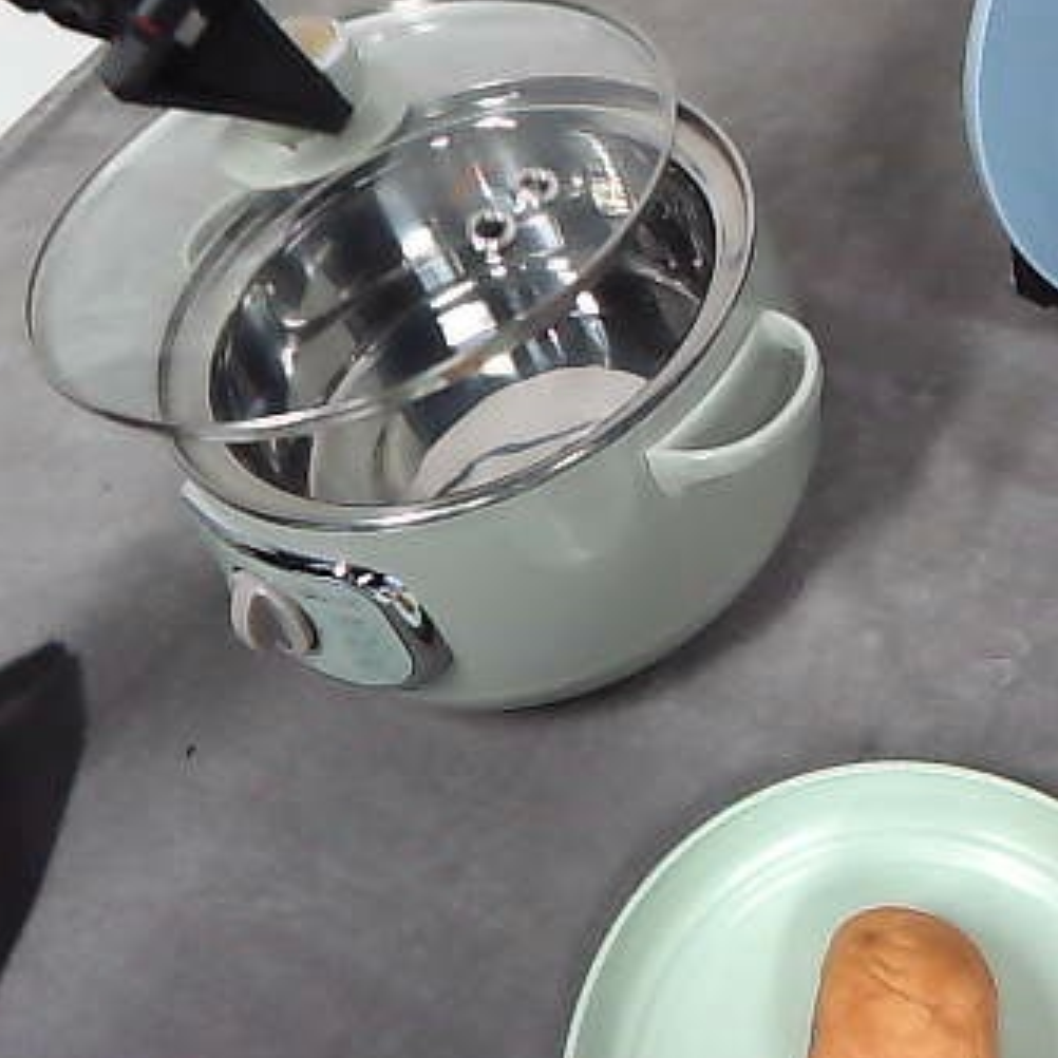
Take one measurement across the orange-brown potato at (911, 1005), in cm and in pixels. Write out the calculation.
Physical size ~ 4.8 cm
Opposite edges: (818, 1005), (996, 1005)
Size in pixels = 996 - 818 = 178 px
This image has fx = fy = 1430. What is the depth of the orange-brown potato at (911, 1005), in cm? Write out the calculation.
Depth = focal length * physical size / size in pixels = 1430 * 4.8 / 178 = 38.6 cm
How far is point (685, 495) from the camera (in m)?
0.478
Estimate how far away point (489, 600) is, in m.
0.479
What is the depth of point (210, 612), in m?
0.638
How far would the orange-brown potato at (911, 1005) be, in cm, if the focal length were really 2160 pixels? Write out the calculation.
Depth = focal length * physical size / size in pixels = 2160 * 4.8 / 178 = 58.2 cm
